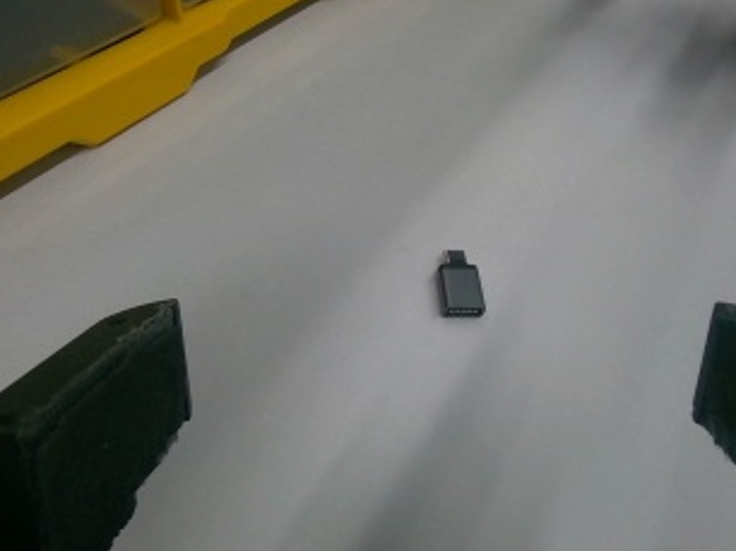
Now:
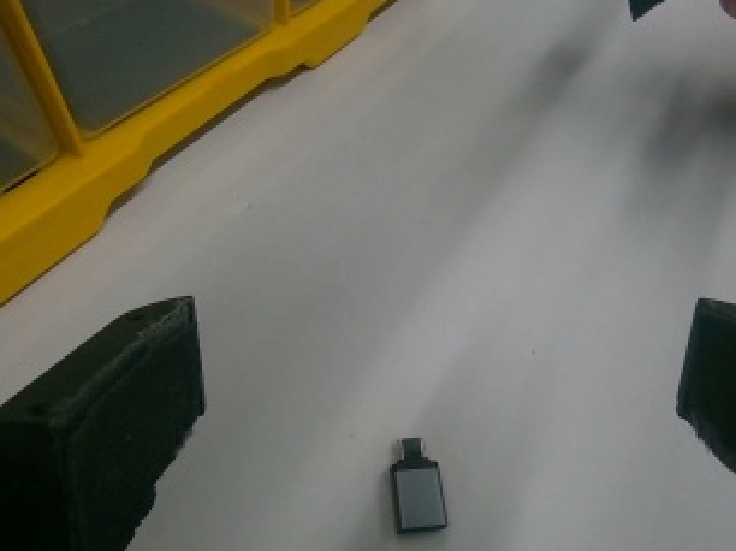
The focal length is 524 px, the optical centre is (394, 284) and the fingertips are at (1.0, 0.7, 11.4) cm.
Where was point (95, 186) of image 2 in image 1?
[188, 47]
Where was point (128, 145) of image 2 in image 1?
[218, 16]
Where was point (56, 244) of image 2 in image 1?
[154, 94]
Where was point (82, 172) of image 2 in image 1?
[179, 33]
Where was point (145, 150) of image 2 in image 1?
[230, 24]
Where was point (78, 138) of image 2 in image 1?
[179, 5]
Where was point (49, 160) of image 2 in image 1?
[153, 20]
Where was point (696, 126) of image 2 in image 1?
[714, 54]
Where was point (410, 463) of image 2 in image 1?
[454, 265]
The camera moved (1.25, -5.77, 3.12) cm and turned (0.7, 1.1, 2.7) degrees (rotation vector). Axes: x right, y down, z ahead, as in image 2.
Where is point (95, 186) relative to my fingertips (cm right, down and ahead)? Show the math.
Match in image 1: (188, 47)
Lens distortion: small
Without the rotation = (188, 47) rotated by (-0.7, -1.1, -2.7) degrees = (167, 63)
Shift in y = 63 - 186 = -123 px
Pixels from centre = 63 - 284 = -221 px
Depth = (focal length * move down - pixels from centre * move ahead) / shift = (524 * (-5.77) - (-221) * 3.12) / (-123) = (-3023.48 - (-689.52)) / (-123) = -2333.96 / (-123) = 19.0 cm
Right of the camera = (x - centre x) * depth / focal length = (95 - 394) * 19.0 / 524 = -10.8 cm
Down from the camera = (y - centre y) * depth / focal length = (186 - 284) * 19.0 / 524 = -3.6 cm
Offset = (right, down, depth) - fingertips = (-10.8, -3.6, 19.0) - (1.0, 0.7, 11.4) = (-11.8, -4.3, 7.6) cm
Would closing now pinch that exact spot? no
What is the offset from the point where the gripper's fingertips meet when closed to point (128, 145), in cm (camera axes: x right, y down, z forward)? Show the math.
Match in image 1: (218, 16)
Lens distortion: small
Without the rotation = (218, 16) rotated by (-0.7, -1.1, -2.7) degrees = (196, 31)
Shift in y = 31 - 145 = -114 px
Pixels from centre = 31 - 284 = -253 px
Depth = (focal length * move down - pixels from centre * move ahead) / shift = (524 * (-5.77) - (-253) * 3.12) / (-114) = (-3023.48 - (-789.36)) / (-114) = -2234.12 / (-114) = 19.6 cm
Right of the camera = (x - centre x) * depth / focal length = (128 - 394) * 19.6 / 524 = -9.9 cm
Down from the camera = (y - centre y) * depth / focal length = (145 - 284) * 19.6 / 524 = -5.2 cm
Offset = (right, down, depth) - fingertips = (-9.9, -5.2, 19.6) - (1.0, 0.7, 11.4) = (-10.9, -5.9, 8.2) cm
Would closing now pinch that exact spot? no
